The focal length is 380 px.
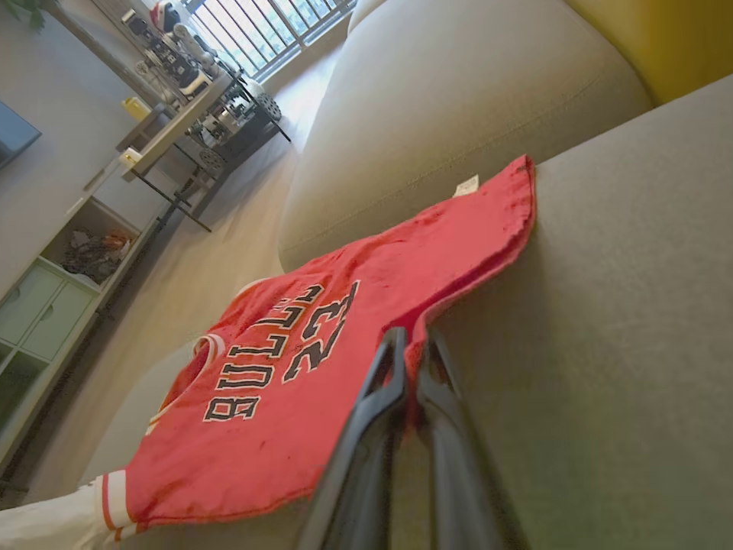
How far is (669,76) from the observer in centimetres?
38.1

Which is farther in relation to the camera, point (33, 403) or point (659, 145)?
point (33, 403)

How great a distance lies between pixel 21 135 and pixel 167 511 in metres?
3.09

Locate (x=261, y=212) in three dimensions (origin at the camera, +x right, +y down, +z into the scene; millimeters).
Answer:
(-500, -295, 1906)

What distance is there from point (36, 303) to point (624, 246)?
2.43 meters

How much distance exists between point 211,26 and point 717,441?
4406mm

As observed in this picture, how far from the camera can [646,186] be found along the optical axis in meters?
0.22

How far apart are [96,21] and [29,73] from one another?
2.638ft

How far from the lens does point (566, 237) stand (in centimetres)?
22.7

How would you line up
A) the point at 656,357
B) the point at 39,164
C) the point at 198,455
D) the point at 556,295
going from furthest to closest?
the point at 39,164, the point at 198,455, the point at 556,295, the point at 656,357

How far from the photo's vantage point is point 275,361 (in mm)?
304

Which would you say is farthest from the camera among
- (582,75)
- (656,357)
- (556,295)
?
(582,75)

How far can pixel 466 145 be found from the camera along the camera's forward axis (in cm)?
47.1

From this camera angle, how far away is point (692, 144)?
0.22m

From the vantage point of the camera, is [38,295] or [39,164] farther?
[39,164]

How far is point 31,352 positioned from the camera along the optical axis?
5.963 ft

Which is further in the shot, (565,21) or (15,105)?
(15,105)

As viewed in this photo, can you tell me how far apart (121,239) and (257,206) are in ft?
3.58

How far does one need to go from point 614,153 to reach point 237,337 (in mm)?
341

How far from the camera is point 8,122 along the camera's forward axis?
239.7cm

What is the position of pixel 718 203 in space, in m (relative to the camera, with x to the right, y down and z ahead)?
(0.185, -0.039, 0.180)

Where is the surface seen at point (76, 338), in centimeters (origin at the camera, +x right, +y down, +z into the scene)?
(-142.5, 31.8, 195.8)

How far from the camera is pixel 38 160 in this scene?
2.53 meters
